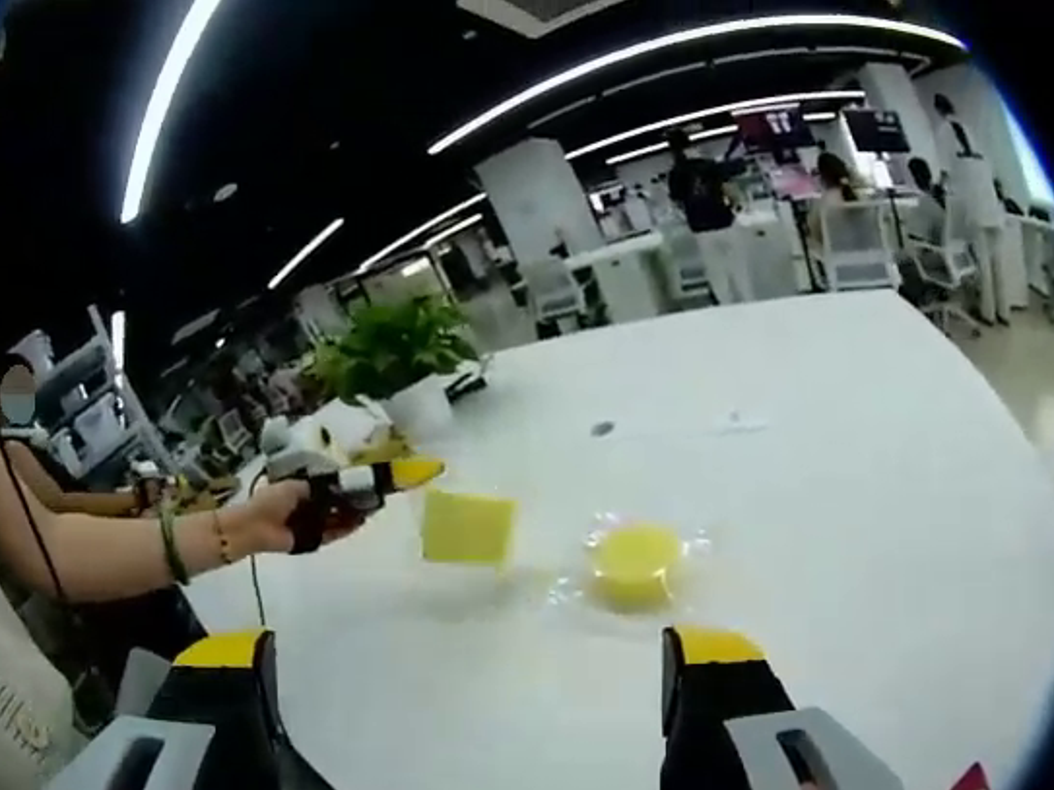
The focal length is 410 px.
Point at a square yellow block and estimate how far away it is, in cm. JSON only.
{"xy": [466, 528], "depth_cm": 38.7}
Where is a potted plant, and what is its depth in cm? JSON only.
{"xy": [389, 360], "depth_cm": 79.6}
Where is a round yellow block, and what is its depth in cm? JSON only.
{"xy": [633, 558], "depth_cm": 33.6}
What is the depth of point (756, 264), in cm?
209.2
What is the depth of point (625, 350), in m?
0.884
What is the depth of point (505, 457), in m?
0.695
